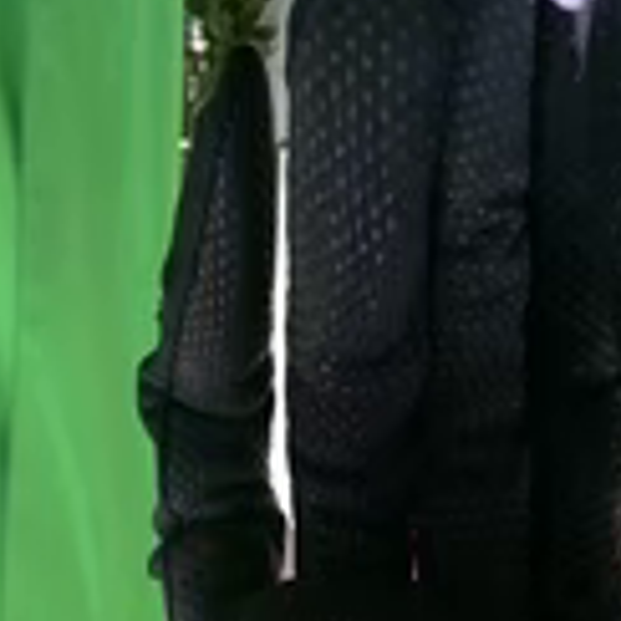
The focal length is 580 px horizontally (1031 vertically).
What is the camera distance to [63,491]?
1.39m

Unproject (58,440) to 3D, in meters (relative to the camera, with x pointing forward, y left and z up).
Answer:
(1.358, 0.567, -0.169)

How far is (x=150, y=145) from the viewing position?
133.1 centimetres

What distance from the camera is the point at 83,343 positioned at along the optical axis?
134.2 centimetres

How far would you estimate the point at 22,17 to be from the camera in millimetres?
1158

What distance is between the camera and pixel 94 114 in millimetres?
1258

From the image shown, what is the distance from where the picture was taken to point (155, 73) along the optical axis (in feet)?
4.29

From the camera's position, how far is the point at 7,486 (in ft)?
4.32

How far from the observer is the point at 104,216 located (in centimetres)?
130.9

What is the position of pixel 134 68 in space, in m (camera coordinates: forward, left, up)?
(1.285, 0.364, 0.283)

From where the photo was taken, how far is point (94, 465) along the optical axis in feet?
4.64
